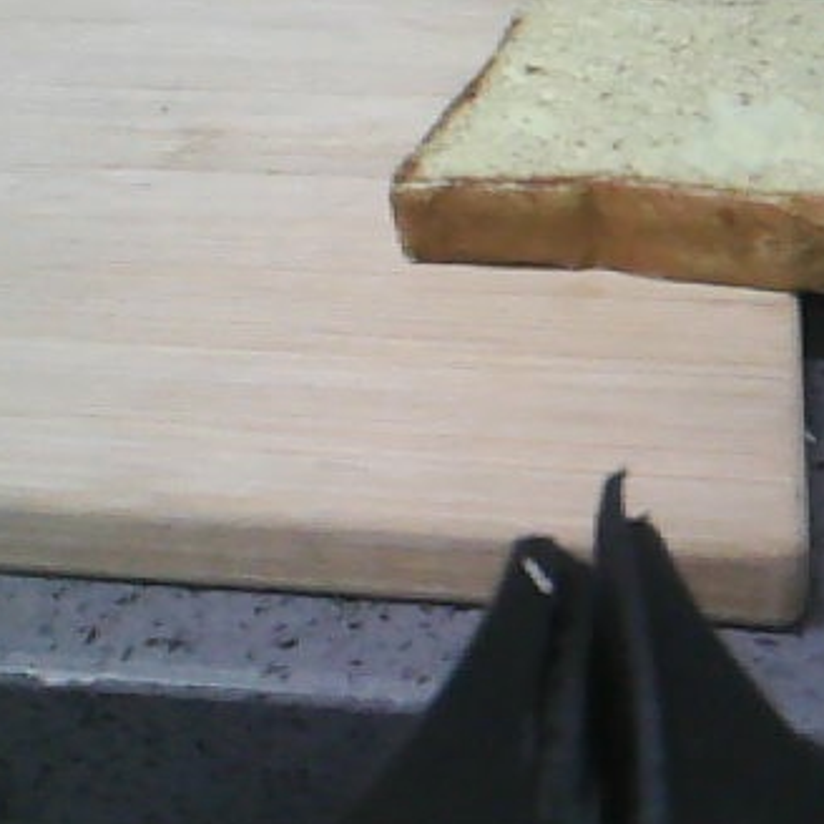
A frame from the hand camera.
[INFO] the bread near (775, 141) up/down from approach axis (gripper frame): 1.0 centimetres up
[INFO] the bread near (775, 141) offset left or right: 3.9 centimetres right
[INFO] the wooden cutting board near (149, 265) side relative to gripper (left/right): left
